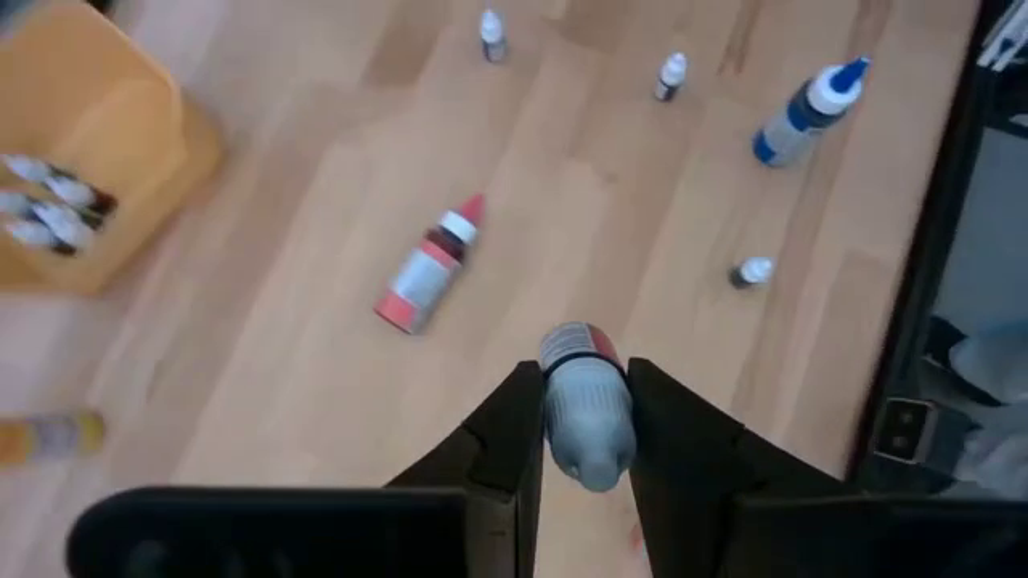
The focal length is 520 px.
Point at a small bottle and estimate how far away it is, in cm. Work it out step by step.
Location: (434, 264)
Edges: (394, 323), (481, 194)
Span in the image = sqrt((481 - 394)**2 + (323 - 194)**2) = 156 px
Physical span ~ 12.1 cm
Distance = focal length * physical span / span in the image = 520 * 12.1 / 156 = 40.3 cm
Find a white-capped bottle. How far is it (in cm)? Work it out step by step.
Location: (677, 65)
Edges: (665, 100), (677, 53)
Span in the image = sqrt((677 - 665)**2 + (100 - 53)**2) = 49 px
Physical span ~ 3.7 cm
Distance = focal length * physical span / span in the image = 520 * 3.7 / 49 = 39.3 cm
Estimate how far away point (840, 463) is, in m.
0.398
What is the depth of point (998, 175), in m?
0.439
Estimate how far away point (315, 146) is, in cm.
43.6
